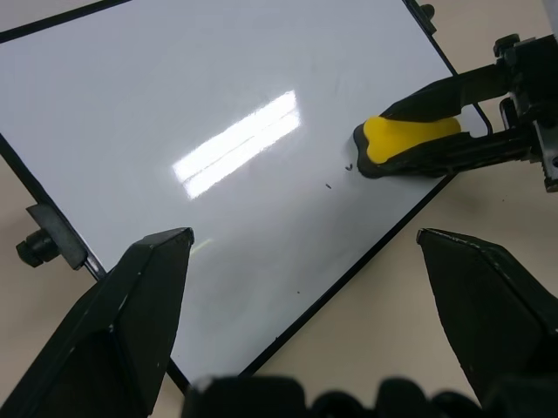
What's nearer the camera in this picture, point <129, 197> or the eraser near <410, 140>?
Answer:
point <129, 197>
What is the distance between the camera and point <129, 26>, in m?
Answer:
0.173
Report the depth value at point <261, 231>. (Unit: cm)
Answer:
18.0
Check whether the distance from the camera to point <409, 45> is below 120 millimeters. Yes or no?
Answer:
no
